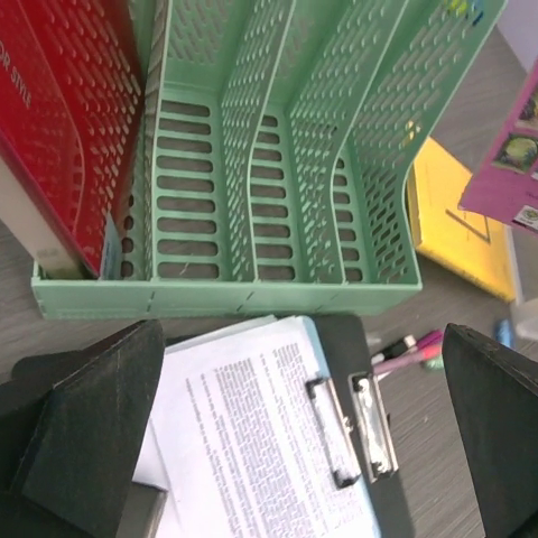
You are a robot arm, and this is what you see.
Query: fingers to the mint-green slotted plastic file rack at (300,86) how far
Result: I'd put it at 17.3 inches.
